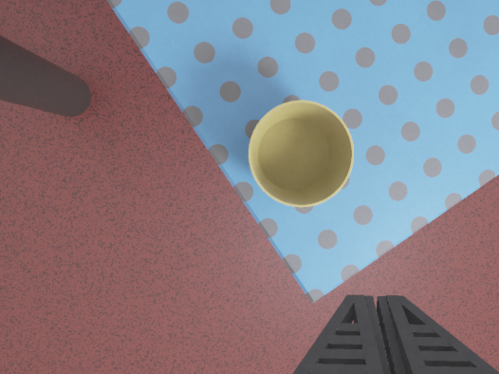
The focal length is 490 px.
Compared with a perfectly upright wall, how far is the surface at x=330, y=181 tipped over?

Approximately 11°.

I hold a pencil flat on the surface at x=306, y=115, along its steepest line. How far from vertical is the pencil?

Approximately 15°.

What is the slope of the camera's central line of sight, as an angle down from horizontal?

Approximately 86°.

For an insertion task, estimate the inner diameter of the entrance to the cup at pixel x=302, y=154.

Approximately 0.054 meters.

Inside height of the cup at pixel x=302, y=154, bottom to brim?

Approximately 0.033 meters.

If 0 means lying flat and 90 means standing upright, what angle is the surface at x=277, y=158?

Approximately 0°.

